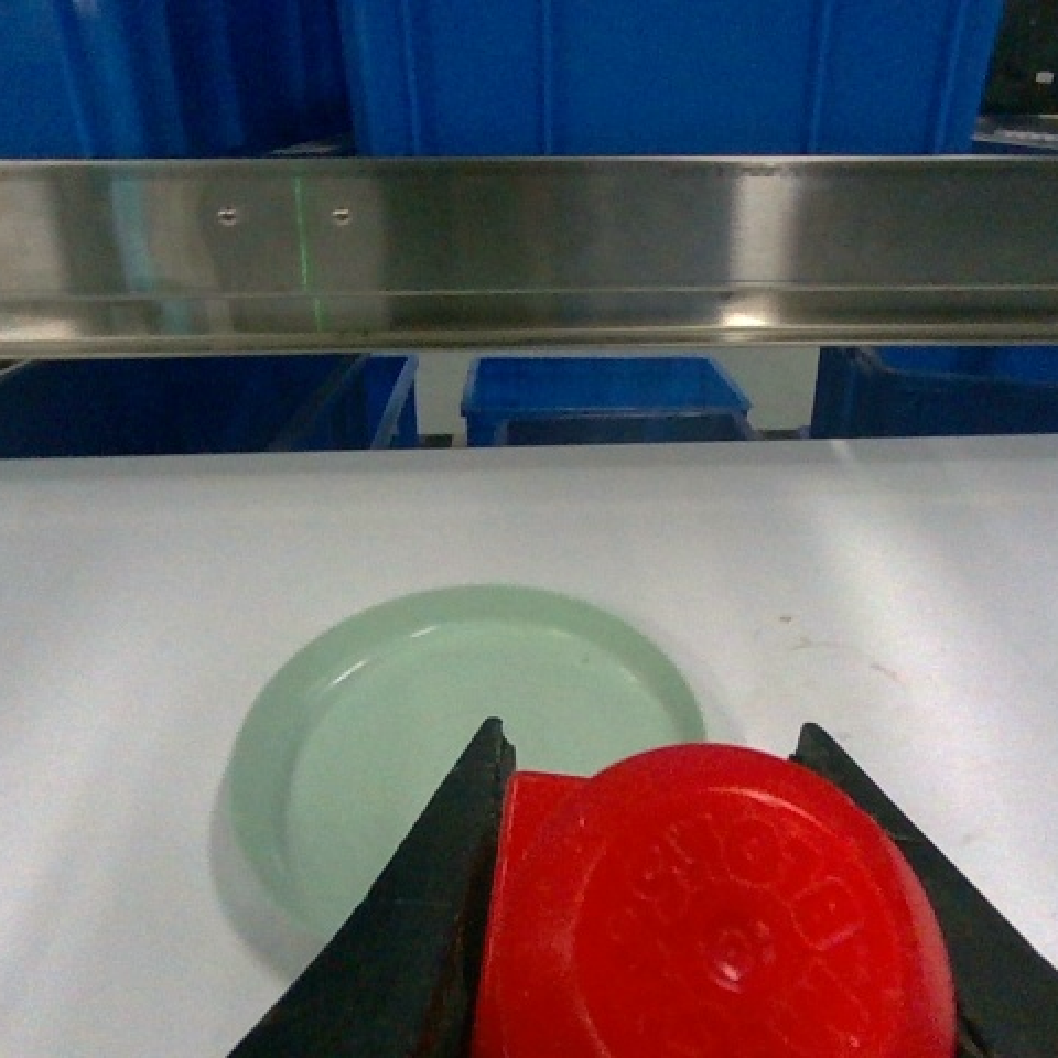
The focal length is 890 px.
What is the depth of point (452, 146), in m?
0.43
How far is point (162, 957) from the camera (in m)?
0.29
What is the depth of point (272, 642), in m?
0.41
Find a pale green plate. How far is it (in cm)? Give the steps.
Pixel: (452, 704)
Opposite edges: (213, 856), (622, 622)
Apparent size = √((622 − 213)² + (856 − 622)²) = 471 px
True size ≈ 18.7 cm
Distance = focal length × true size / apparent size = 890 × 18.7 / 471 = 35.3 cm
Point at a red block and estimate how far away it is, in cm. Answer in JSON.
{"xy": [710, 918], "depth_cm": 6.3}
